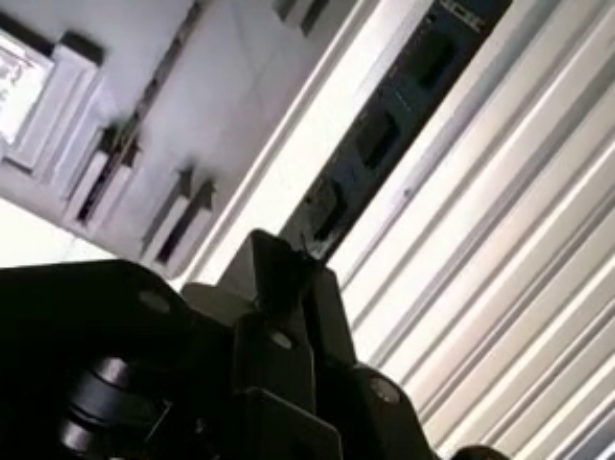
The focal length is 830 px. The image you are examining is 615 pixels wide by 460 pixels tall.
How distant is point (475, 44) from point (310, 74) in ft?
0.671

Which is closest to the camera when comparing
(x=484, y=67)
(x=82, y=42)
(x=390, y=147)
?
(x=390, y=147)

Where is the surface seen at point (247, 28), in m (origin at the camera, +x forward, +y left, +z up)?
(0.324, 0.023, 0.076)

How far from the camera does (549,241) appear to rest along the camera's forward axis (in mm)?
380

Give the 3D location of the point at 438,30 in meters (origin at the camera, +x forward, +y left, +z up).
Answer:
(0.139, -0.021, 0.032)

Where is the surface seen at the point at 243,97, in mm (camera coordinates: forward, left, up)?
(335, 26, 52)

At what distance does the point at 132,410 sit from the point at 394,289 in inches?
11.33

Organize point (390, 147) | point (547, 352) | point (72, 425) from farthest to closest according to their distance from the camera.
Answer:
1. point (547, 352)
2. point (390, 147)
3. point (72, 425)

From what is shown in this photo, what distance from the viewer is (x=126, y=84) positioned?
327mm

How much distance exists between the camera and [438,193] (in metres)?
0.366

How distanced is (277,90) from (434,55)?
0.661 ft

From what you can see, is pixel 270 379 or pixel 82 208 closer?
pixel 270 379

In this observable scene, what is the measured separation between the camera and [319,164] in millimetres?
356

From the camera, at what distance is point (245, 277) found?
0.146m

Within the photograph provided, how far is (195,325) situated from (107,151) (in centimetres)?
22.9

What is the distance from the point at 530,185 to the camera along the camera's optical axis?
36.8 centimetres

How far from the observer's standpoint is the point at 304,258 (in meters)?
0.152

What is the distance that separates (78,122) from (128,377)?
247 mm

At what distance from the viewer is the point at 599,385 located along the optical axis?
41.6 centimetres

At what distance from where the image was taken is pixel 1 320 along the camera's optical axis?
0.296 feet

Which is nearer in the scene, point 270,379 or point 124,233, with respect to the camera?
point 270,379

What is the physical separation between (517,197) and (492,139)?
30 millimetres

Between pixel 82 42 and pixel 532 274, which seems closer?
pixel 82 42
